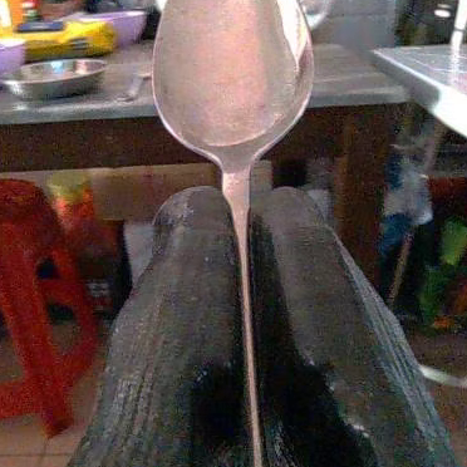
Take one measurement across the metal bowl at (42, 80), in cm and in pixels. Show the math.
True span ≈ 13.2 cm
Endpoints: (6, 86), (103, 71)
Span in pixels = sqrt((103 - 6)^2 + (86 - 71)^2) = 98 px
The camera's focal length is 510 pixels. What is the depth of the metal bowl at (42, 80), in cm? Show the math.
Distance = focal length * true span / span in pixels = 510 * 13.2 / 98 = 68.7 cm
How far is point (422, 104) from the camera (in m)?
0.684
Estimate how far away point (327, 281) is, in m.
0.066
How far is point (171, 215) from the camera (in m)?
0.089
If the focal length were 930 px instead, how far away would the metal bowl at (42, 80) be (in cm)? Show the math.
Distance = focal length * true span / span in pixels = 930 * 13.2 / 98 = 125.3 cm
